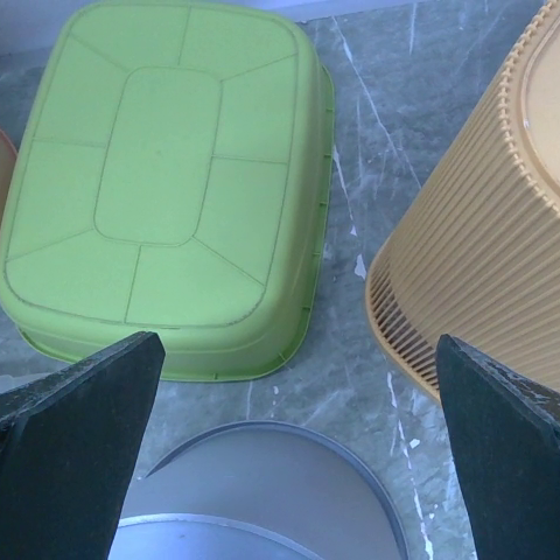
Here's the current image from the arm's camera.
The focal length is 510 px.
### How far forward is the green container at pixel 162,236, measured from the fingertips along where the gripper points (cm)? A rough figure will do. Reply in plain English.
In the pointing direction, the distance still to close between the jaws and the green container at pixel 162,236 is 20 cm.

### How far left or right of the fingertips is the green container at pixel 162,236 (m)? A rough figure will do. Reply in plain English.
The left/right gap between the gripper fingers and the green container at pixel 162,236 measures 0.12 m to the left.

